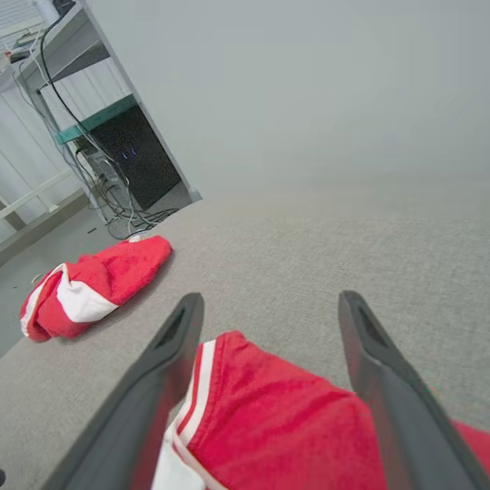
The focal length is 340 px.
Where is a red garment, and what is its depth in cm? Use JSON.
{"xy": [89, 286], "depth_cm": 34.2}
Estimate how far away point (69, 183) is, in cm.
212.3
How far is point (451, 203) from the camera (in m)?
0.294
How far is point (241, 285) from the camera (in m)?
0.310
